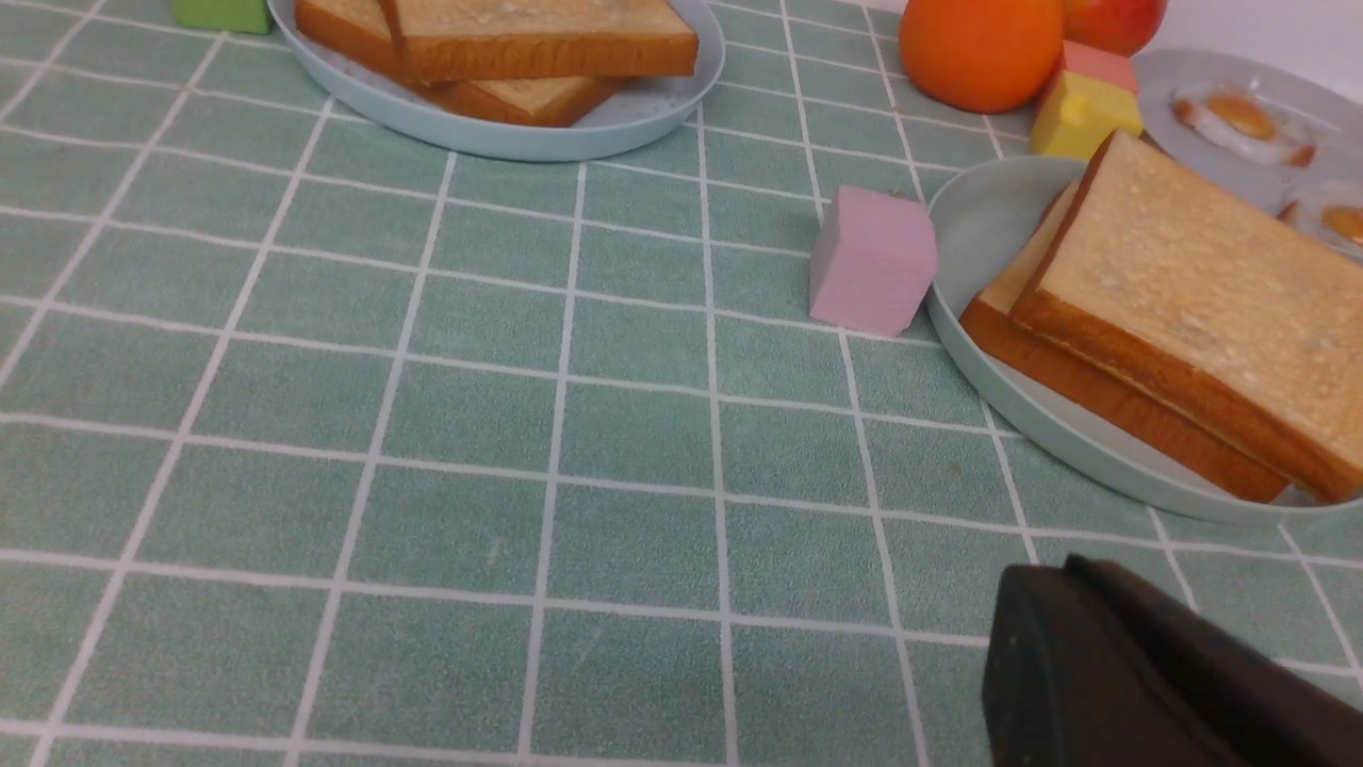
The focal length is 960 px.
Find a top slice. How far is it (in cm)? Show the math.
Position in the image: (465, 38)
Endpoints: (397, 41), (698, 41)
Size in the image = 698 - 397 = 301 px
Real size ≈ 11.8 cm
Distance from the camera = focal length · real size / size in the image = 960 · 11.8 / 301 = 37.6 cm
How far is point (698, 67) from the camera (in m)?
0.439
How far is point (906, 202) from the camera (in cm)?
35.2
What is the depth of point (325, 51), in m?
0.383
